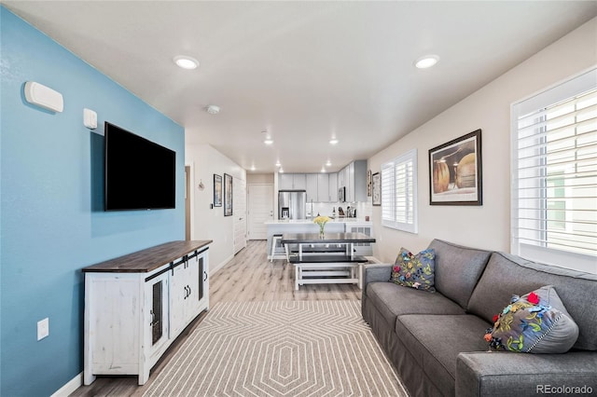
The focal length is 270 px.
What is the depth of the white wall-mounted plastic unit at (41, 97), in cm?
169.9
